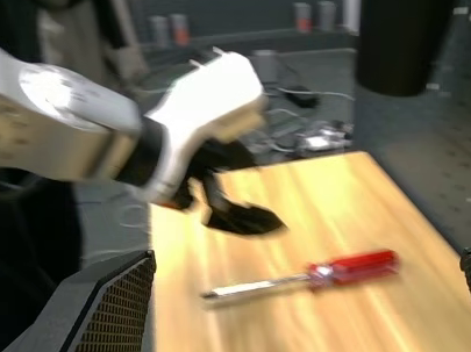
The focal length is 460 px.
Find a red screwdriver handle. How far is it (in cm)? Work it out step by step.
Location: (380, 263)
Edge pixels: (311, 278), (398, 260)
Apparent size = √((398 - 311)² + (278 - 260)²) = 89 px
Actual size ≈ 8.1 cm
Depth = focal length · actual size / apparent size = 460 · 8.1 / 89 = 41.9 cm
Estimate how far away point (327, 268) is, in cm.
41.1
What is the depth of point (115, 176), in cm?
30.5
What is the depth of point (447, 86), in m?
0.422
